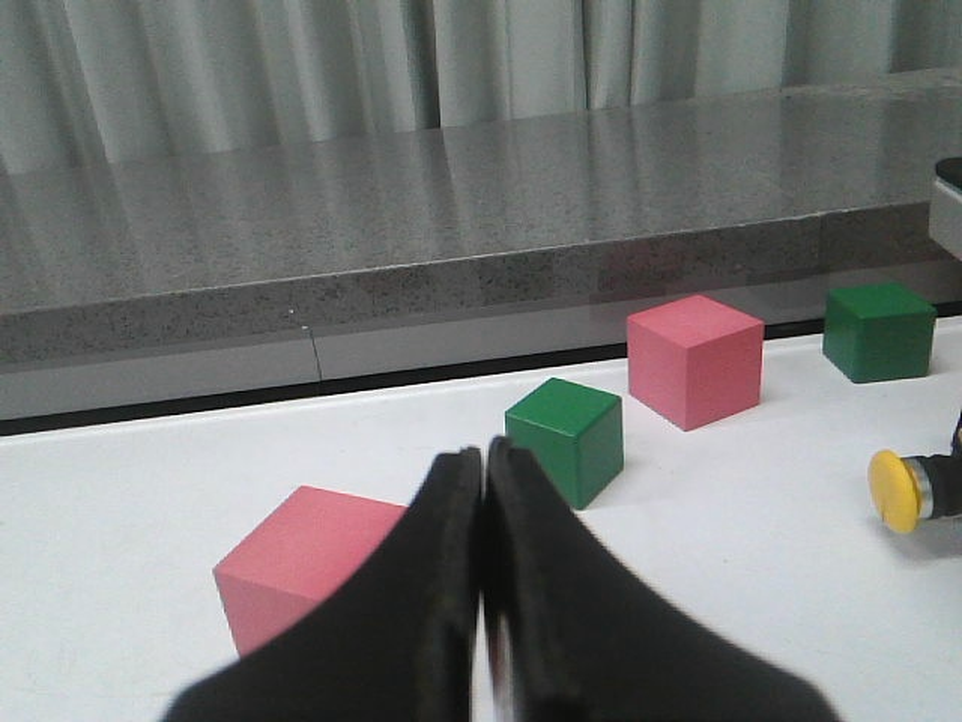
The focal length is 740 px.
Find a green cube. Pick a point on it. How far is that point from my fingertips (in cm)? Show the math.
Where the fingertips would meet: at (479, 541), depth ≈ 11.6 cm
Green cube: at (568, 421), depth ≈ 40.1 cm
Ahead = object depth - fingertip depth = 40.1 - 11.6 = 28.5 cm
Right of the fingertips ≈ 4.8 cm
Down from the fingertips ≈ 1.6 cm
Total distance = √(ahead² + right² + down²) = √(28.5² + 4.8² + 1.6²) = 28.9 cm
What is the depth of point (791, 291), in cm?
54.0
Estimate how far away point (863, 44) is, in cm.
105.1
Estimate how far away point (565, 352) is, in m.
0.57
